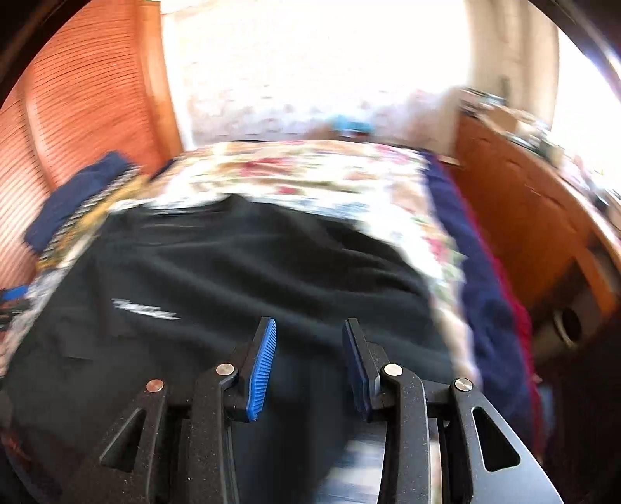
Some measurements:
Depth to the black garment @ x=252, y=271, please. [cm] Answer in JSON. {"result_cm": 23.3}
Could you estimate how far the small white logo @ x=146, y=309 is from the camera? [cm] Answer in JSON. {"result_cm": 20.2}
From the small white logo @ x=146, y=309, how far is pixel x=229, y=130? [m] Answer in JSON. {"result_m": 2.103}
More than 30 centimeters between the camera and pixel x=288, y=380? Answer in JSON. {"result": false}
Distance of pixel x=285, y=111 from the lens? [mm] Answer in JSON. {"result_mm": 1686}
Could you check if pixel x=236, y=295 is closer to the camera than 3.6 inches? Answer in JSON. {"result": false}
